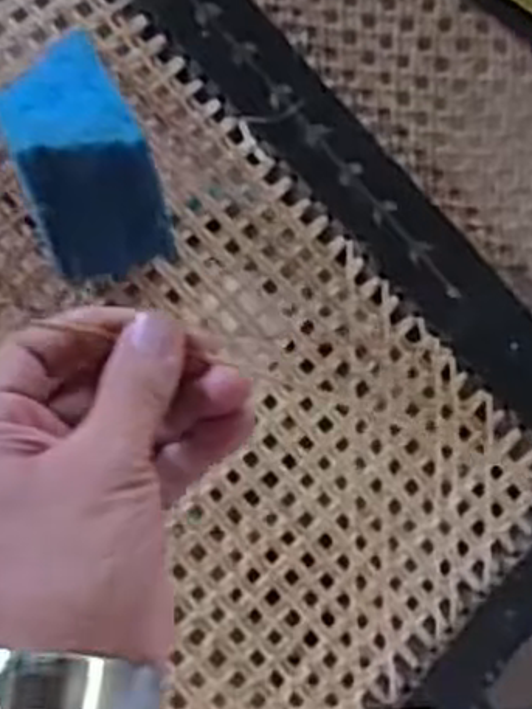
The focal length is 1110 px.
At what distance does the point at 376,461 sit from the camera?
20.21 inches

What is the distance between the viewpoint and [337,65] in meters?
0.538

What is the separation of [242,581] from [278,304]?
0.423ft

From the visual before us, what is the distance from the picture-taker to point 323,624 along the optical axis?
484mm

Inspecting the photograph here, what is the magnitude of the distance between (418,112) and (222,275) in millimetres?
125

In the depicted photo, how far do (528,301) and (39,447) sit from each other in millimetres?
266

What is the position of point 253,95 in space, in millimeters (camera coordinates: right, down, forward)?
(-5, -123, 539)

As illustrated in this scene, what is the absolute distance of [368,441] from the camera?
1.688 ft

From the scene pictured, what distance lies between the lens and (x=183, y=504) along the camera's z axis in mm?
475

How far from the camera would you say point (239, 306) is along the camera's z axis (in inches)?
20.23

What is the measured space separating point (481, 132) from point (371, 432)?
15.5 cm

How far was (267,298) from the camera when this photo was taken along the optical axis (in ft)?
1.700

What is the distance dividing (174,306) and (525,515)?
0.643ft

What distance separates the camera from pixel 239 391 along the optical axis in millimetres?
398

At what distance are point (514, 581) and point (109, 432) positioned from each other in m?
0.247

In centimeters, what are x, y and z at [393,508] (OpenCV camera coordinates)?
(6.0, 7.2, 51.2)

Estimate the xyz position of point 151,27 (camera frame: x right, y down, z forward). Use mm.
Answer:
(-53, -153, 538)

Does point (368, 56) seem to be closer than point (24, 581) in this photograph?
No

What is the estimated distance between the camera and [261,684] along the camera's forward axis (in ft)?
1.522
